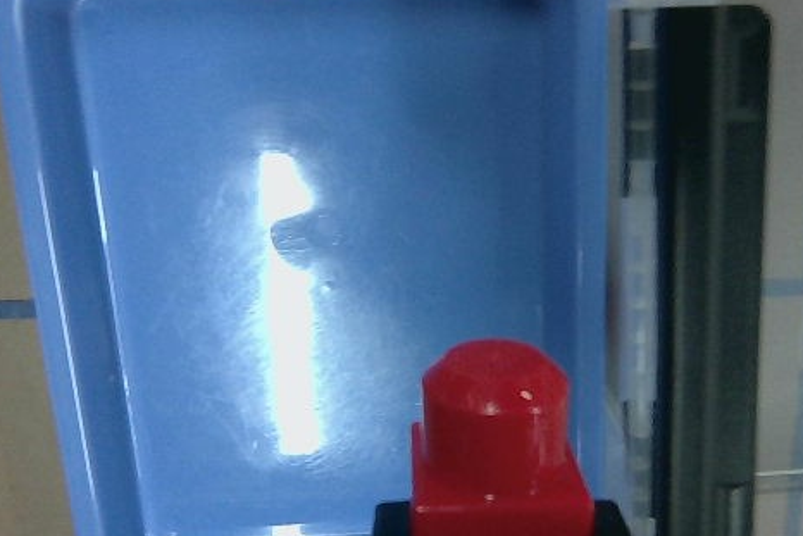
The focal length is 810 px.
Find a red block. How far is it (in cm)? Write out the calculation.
Location: (504, 505)
Edges: (412, 506), (591, 506)
Size in pixels = 591 − 412 = 179 px
Physical size ≈ 3.0 cm
Distance from the camera = focal length × physical size / size in pixels = 810 × 3.0 / 179 = 13.6 cm
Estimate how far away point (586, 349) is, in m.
0.40
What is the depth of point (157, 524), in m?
0.45
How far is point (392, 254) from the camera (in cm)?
41.1
